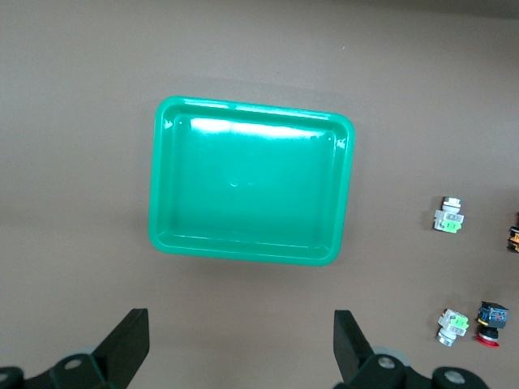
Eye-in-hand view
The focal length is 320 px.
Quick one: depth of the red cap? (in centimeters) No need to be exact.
~59 centimetres.

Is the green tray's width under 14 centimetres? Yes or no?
No.

